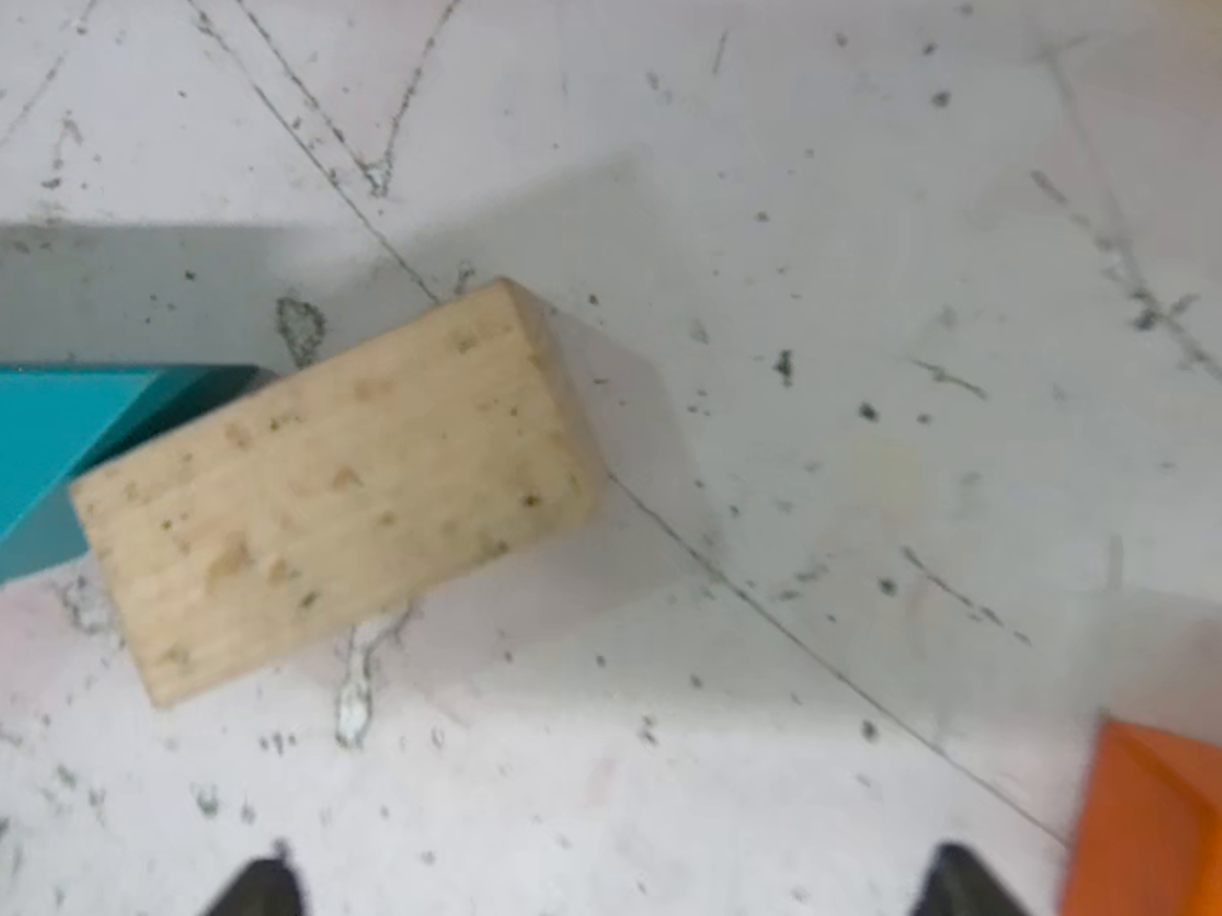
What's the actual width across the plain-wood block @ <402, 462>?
roughly 3 cm

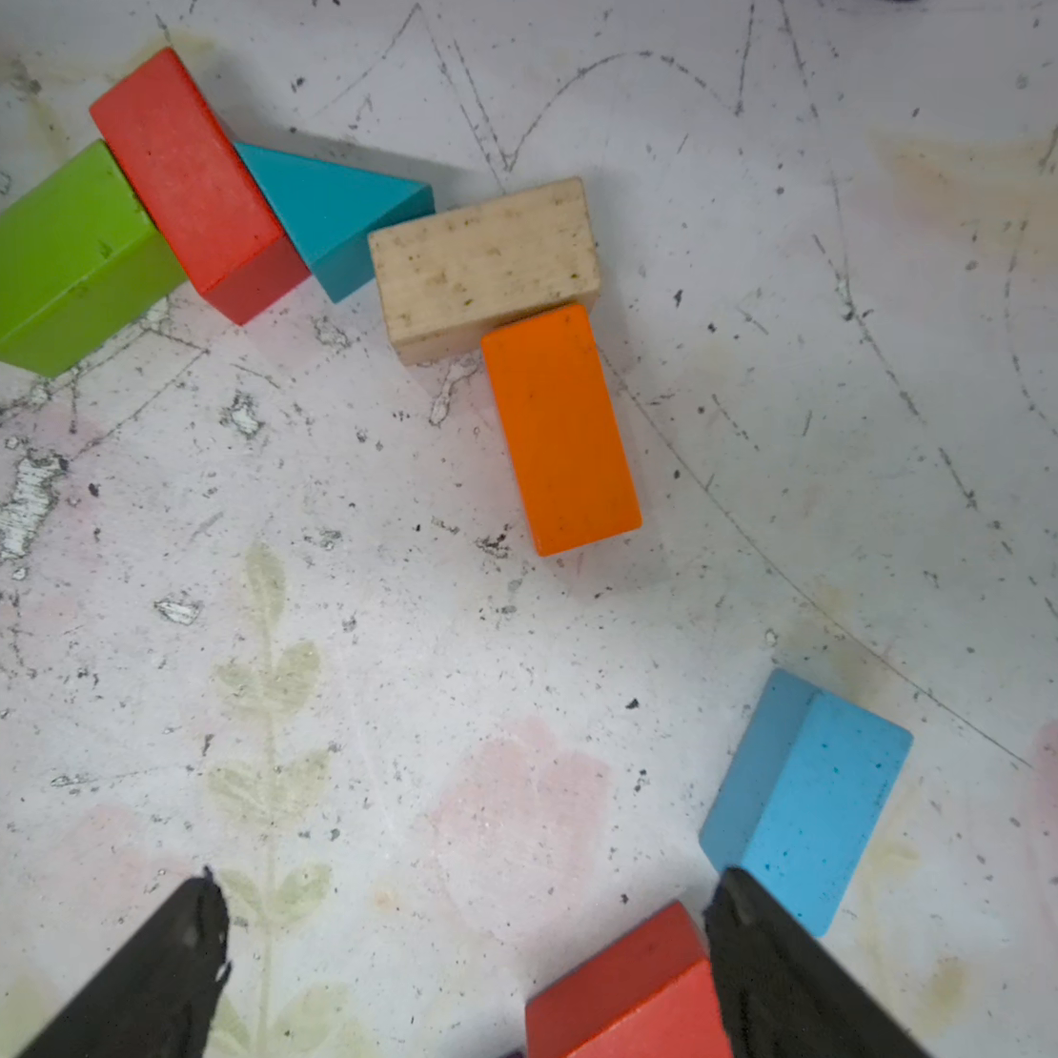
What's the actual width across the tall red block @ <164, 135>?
roughly 3 cm

